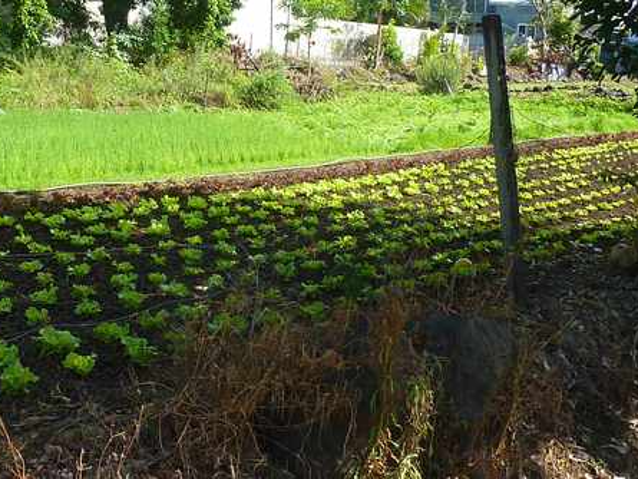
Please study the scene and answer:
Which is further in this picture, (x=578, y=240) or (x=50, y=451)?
(x=578, y=240)

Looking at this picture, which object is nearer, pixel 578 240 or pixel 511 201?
pixel 511 201

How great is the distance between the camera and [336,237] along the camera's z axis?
769 cm

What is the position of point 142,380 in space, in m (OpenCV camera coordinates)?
(-0.83, 0.67, 4.42)

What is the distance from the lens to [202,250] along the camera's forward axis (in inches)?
269

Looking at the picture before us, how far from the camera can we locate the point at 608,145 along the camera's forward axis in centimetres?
1469

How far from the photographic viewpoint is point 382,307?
4.32 m

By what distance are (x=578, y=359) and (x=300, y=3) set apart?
78.8 ft

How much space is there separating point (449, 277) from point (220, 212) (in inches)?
88.9

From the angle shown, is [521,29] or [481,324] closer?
[481,324]

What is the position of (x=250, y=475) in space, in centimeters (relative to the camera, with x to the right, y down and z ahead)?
(-28, 95, 384)

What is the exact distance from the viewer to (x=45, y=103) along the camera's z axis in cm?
1520

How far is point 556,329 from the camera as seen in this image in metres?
5.82

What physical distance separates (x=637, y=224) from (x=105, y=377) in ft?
17.1

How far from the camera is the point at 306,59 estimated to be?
1042 inches

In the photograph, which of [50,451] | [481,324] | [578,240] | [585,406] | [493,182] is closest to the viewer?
[50,451]

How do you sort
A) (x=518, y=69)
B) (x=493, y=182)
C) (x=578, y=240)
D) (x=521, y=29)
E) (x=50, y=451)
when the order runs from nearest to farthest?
(x=50, y=451) → (x=578, y=240) → (x=493, y=182) → (x=518, y=69) → (x=521, y=29)

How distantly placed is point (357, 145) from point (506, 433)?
361 inches

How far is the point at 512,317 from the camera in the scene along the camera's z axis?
5351 mm

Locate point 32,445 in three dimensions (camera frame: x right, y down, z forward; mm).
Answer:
(-1137, 823, 3666)

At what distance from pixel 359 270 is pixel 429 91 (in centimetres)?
1815

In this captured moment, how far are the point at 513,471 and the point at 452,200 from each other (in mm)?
5638

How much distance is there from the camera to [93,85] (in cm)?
1651
